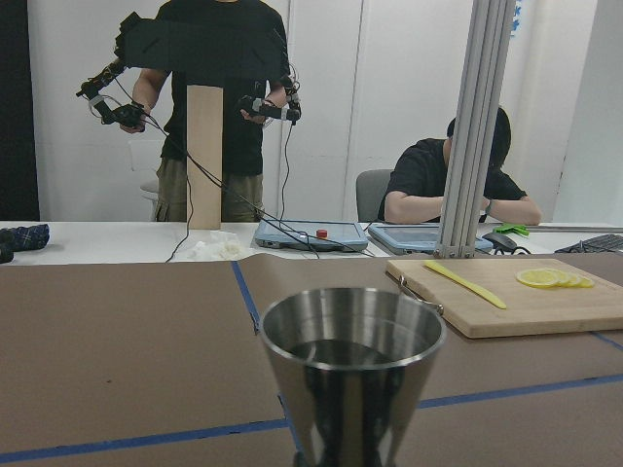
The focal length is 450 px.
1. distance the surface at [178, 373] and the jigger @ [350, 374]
around 28.1 centimeters
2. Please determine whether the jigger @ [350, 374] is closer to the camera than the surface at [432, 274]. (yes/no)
yes
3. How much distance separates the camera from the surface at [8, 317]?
around 49.1 centimeters
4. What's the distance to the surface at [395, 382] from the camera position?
around 18.2 centimeters
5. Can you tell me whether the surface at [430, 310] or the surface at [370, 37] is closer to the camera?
the surface at [430, 310]
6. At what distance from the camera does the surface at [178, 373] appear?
around 41.3 centimeters
